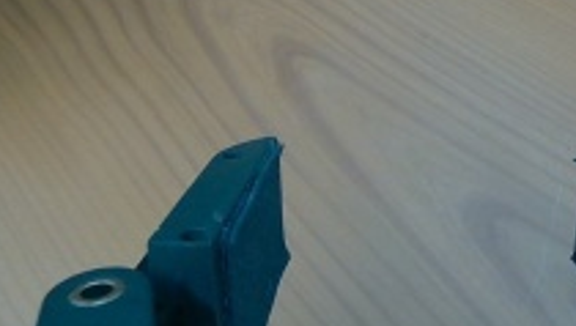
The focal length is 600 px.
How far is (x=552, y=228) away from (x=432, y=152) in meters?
0.046

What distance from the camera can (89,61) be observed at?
0.248 meters

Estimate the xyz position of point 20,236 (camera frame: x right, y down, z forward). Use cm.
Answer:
(-8.5, 2.4, 20.7)

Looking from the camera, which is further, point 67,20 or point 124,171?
point 67,20

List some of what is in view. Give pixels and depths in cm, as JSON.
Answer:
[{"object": "tray", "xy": [349, 39], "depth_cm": 22.7}]

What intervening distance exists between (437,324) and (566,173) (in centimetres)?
6.3

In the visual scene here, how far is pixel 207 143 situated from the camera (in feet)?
0.699

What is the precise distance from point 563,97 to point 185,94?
135mm

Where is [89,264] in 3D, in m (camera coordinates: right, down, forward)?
(-0.060, 0.031, 0.196)

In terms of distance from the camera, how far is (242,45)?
0.775 ft

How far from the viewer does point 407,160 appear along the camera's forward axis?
192mm

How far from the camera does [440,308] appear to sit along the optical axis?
0.163m

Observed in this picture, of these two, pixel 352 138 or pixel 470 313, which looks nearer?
pixel 470 313

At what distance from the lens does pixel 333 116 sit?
0.208 meters

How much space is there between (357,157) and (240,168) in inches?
4.21

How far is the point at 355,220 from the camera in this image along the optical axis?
0.603 feet

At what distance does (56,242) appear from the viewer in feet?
0.666

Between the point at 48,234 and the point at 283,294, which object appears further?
the point at 48,234
